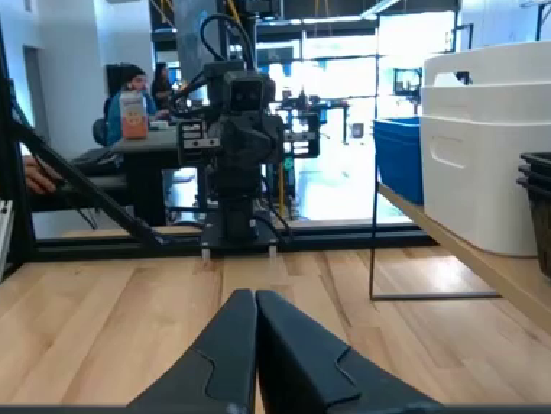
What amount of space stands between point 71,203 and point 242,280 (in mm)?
509

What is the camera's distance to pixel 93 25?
436.4 cm

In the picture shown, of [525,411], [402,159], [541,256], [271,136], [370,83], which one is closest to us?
[525,411]

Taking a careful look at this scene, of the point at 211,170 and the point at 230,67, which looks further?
the point at 211,170

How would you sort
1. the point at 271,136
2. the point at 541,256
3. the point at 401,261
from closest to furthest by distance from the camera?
the point at 541,256
the point at 271,136
the point at 401,261

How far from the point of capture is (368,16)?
4.334m

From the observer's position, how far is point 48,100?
4.450 meters

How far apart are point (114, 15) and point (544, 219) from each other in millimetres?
4841

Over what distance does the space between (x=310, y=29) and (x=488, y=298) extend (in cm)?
408.9

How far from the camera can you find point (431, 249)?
775 millimetres

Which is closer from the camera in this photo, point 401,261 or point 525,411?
point 525,411

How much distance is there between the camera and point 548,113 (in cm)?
27.9

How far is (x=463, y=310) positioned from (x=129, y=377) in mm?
381

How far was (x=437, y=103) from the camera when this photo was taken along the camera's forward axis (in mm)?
362

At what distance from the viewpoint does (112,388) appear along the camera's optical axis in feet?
1.348

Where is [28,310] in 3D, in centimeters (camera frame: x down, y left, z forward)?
(13.3, 31.9, 56.6)

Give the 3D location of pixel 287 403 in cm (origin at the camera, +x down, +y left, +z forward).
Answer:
(3.3, -0.2, 7.8)

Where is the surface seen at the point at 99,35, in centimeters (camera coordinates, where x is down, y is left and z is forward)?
(-164.3, 169.2, 437.9)

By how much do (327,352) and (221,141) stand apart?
0.510m

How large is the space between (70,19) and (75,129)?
3.398 ft

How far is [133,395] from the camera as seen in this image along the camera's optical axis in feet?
1.311

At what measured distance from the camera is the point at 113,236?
819 mm

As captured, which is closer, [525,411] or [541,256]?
[525,411]
